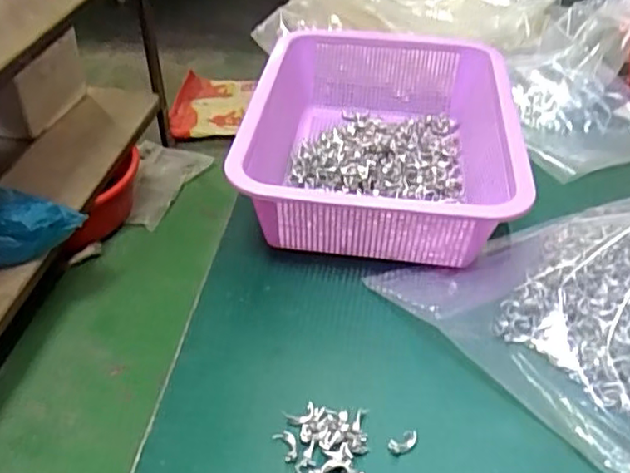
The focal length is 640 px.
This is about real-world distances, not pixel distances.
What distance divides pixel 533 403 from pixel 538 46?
1.559ft

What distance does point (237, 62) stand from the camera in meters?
2.269

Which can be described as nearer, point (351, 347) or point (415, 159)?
point (351, 347)

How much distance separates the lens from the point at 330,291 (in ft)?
1.606

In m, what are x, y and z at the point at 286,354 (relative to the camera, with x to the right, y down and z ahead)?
(-0.020, 0.082, 0.442)

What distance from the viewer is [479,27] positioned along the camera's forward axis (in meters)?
0.744

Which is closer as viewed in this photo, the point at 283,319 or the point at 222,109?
the point at 283,319

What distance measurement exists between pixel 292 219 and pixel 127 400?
35.48 inches

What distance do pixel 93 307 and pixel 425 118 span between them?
42.10 inches

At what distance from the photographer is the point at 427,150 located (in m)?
0.619

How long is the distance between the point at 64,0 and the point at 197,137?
0.706m

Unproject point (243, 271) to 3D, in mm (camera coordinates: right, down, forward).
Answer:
(-57, 28, 505)

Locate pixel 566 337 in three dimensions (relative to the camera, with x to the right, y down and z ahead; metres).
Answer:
(0.174, 0.070, 0.452)

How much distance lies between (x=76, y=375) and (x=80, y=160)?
1.737ft

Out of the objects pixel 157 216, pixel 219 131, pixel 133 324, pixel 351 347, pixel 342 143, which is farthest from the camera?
pixel 219 131

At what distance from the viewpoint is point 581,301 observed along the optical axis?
46.4 centimetres

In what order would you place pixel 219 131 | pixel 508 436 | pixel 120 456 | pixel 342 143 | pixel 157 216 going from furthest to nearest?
1. pixel 219 131
2. pixel 157 216
3. pixel 120 456
4. pixel 342 143
5. pixel 508 436

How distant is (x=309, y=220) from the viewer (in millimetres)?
522

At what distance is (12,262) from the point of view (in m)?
1.226

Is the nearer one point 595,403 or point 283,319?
point 595,403

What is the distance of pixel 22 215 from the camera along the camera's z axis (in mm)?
1241

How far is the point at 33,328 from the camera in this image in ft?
4.716

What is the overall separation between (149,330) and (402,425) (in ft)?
3.650
